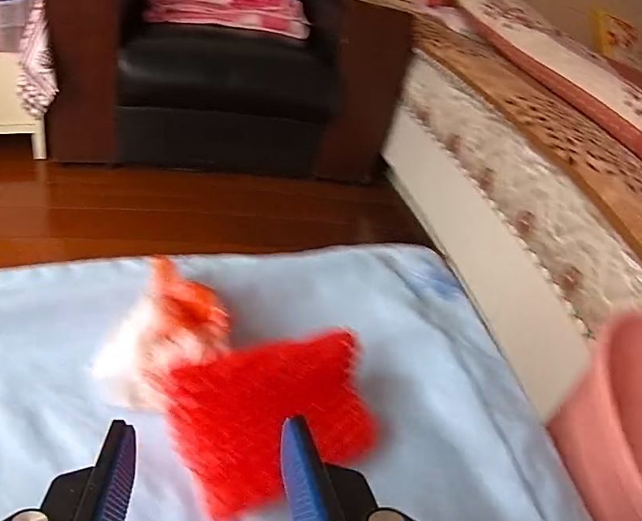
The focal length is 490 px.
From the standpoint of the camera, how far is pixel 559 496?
215mm

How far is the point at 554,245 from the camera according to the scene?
0.784 m

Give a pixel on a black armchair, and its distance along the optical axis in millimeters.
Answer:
(230,41), 1145 millimeters

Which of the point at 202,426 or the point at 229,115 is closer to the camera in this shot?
the point at 202,426

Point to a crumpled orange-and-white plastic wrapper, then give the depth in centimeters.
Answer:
(167, 333), 18.9 centimeters

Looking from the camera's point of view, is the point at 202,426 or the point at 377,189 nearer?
the point at 202,426

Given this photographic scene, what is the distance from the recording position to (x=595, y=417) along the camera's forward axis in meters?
0.249

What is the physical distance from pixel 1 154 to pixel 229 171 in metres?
0.682

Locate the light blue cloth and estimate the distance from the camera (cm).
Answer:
(17,388), 18.6 cm

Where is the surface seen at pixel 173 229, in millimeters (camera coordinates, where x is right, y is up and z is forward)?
(-340, 74, 1090)

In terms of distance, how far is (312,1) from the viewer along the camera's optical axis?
1.358m

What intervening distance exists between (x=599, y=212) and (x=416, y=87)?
68.0 cm

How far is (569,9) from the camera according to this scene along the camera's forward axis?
1.736m

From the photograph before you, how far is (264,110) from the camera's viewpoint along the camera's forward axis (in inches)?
47.06

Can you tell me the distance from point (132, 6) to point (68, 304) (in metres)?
1.143

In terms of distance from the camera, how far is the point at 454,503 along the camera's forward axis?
0.207 m

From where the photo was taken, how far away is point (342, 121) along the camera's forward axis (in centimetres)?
128.1

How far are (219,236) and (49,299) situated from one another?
0.900 m

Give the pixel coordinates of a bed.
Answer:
(625, 183)

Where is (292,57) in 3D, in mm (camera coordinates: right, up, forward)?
(-53, 522, 1179)

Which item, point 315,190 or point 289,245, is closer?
point 289,245
